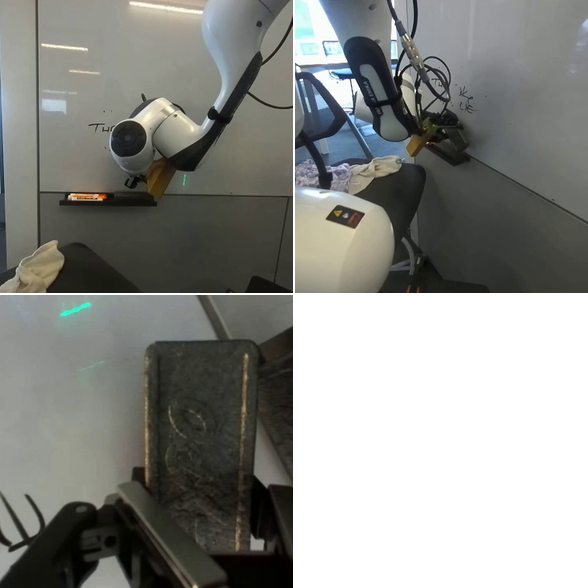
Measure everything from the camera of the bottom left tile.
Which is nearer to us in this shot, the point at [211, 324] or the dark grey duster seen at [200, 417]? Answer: dark grey duster seen at [200, 417]
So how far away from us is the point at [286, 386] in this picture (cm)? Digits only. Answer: 17.1
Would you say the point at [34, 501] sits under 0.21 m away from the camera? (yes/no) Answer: Yes.
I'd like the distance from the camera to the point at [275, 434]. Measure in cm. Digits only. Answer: 19.6
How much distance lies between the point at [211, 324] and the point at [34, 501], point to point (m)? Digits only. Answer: 0.149
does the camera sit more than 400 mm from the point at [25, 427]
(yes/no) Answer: No.
